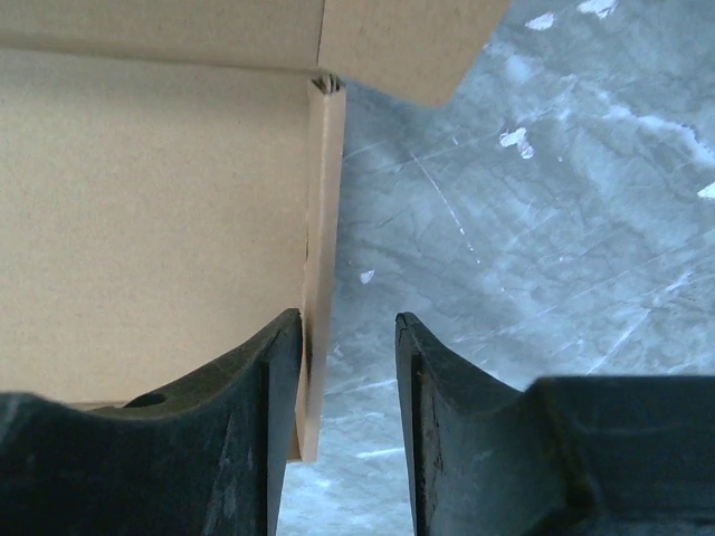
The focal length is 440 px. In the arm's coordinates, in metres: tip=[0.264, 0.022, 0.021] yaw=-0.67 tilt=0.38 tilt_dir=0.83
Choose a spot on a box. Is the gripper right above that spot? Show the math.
Box: at (172, 127)
Where the gripper would land: (356, 292)
Offset right in the image ≈ -0.054 m
Offset up in the image ≈ 0.060 m
Image right, in the arm's axes = (cos(yaw), sin(yaw)) = (cos(-0.67), sin(-0.67)) = (0.784, -0.621)
Image up, in the arm's axes = (-sin(yaw), cos(yaw)) = (0.621, 0.784)
Move = offset right * image right + offset up * image up = -0.054 * (0.784, -0.621) + 0.060 * (0.621, 0.784) = (-0.005, 0.081) m
New position = tip + move = (0.264, 0.022) + (-0.005, 0.081) = (0.259, 0.103) m
Distance to move = sqrt((-0.005)^2 + 0.081^2) = 0.081 m
Lined up (within 0.02 m)? 0.081 >= 0.02, so no
